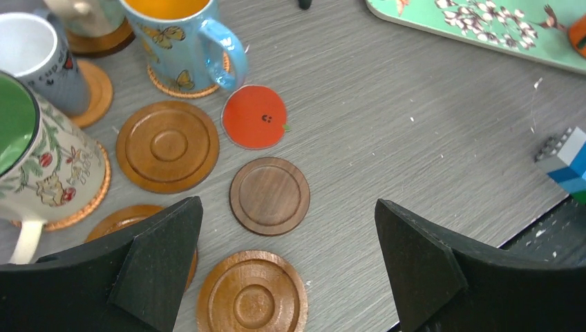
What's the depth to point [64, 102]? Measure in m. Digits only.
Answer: 0.294
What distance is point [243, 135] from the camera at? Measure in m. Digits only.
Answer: 0.354
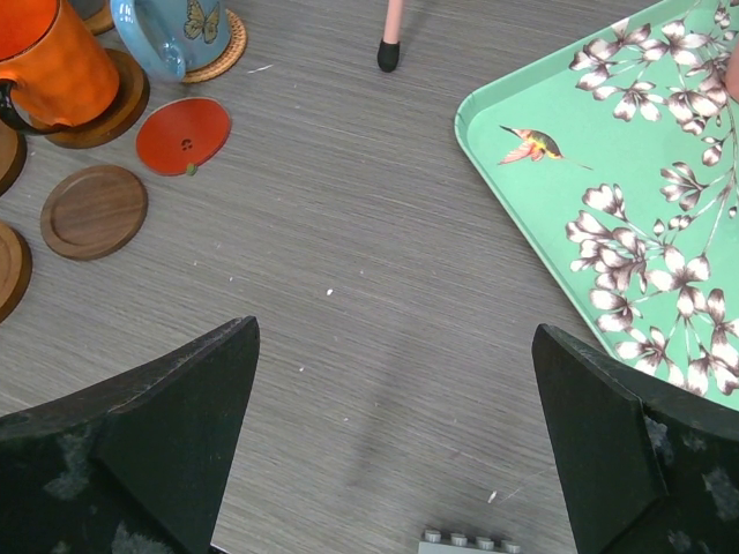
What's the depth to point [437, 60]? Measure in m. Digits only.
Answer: 0.462
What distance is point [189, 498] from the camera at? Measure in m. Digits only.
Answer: 0.106
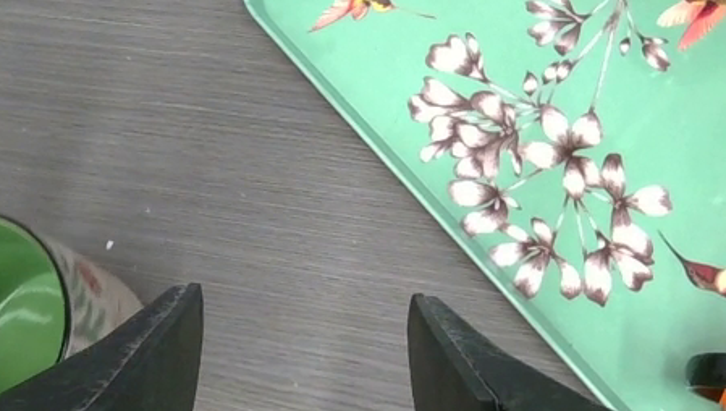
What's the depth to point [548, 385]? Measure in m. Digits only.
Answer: 0.094
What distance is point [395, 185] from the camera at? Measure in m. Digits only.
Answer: 0.402
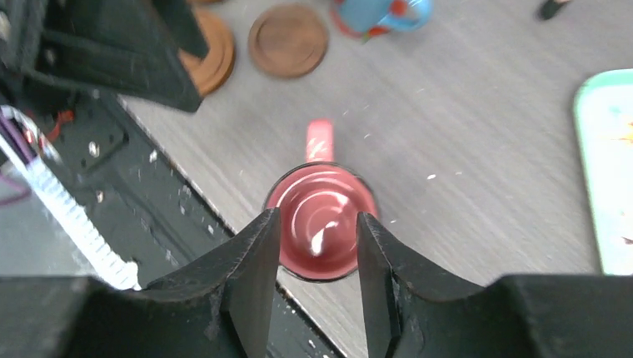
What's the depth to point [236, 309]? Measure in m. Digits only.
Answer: 0.076
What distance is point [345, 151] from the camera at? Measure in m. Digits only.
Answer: 0.386
